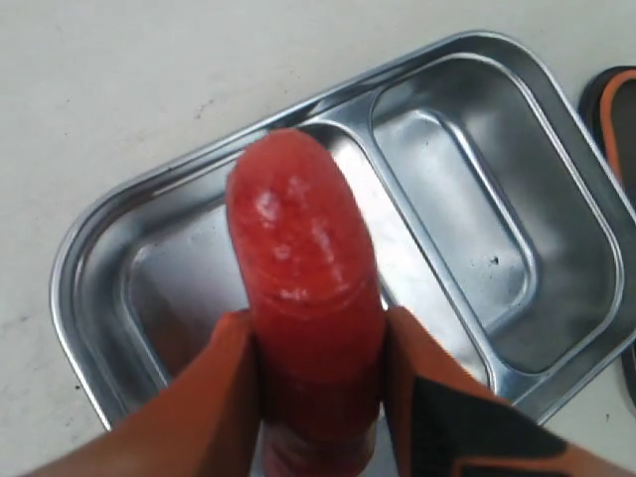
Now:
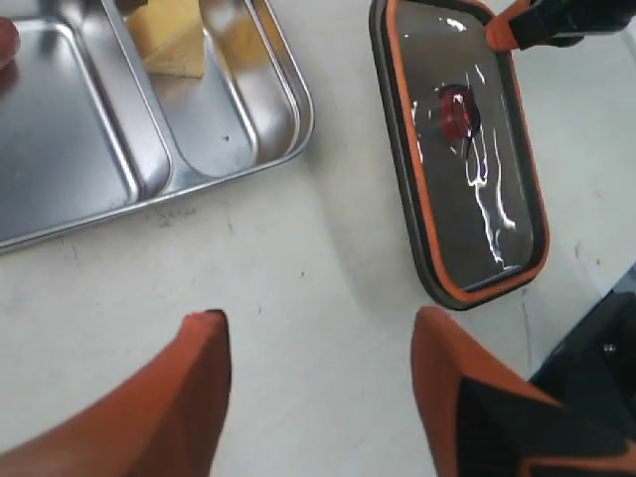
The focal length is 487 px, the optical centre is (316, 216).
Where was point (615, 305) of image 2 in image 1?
out of view
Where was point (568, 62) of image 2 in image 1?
out of view
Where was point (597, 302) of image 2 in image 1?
out of view
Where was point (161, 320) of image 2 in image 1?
out of view
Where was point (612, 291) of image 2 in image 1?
out of view
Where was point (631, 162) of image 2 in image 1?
out of view
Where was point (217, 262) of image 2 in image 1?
hidden
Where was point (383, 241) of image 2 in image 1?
out of view
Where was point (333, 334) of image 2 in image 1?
out of view
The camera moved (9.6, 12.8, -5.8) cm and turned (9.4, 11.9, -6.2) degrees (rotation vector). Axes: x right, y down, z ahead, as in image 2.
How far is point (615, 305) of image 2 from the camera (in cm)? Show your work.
Match in image 1: out of view, so can't triangulate
Depth by eye ≈ 46.9 cm
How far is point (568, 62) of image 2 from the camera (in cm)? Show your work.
Match in image 1: out of view, so can't triangulate
Depth by eye ≈ 60.3 cm
